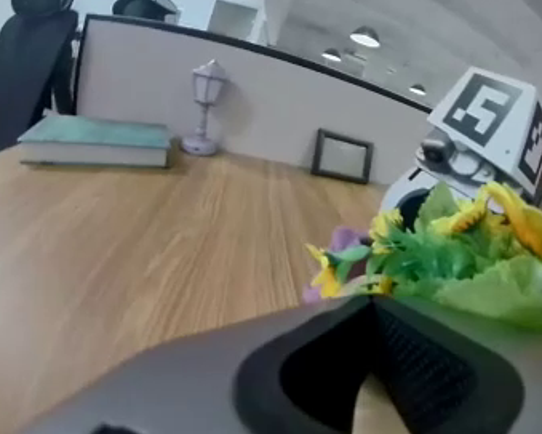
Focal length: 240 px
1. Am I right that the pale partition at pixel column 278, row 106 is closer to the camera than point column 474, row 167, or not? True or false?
False
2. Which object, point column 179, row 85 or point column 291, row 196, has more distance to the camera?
Point column 179, row 85
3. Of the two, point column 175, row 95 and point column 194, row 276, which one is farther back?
Point column 175, row 95
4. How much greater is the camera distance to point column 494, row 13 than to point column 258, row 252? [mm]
1501 millimetres
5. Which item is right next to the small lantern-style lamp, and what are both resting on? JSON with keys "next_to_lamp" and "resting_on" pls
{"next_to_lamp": "book", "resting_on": "wooden table"}
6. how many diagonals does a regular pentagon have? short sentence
A regular pentagon has five diagonals.
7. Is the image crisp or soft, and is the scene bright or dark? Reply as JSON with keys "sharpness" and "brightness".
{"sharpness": "soft", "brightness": "bright"}
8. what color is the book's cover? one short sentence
The book's cover is a teal green.
